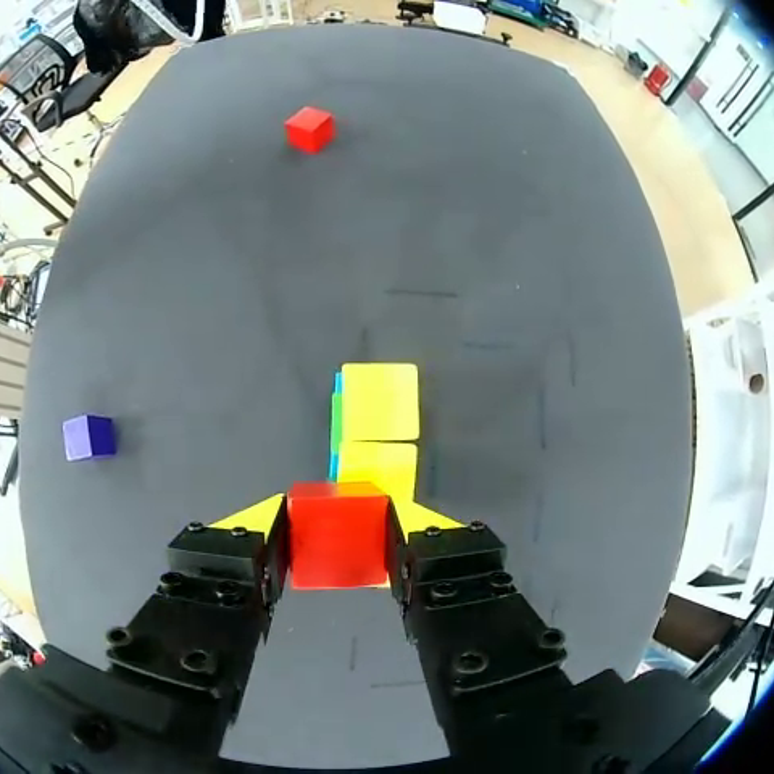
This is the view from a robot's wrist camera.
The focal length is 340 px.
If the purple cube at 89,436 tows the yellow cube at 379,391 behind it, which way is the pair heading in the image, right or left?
left
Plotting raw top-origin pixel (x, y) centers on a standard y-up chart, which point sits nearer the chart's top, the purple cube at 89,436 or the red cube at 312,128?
the purple cube
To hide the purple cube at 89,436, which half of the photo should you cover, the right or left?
left
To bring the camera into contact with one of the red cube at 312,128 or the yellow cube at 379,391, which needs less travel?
the yellow cube
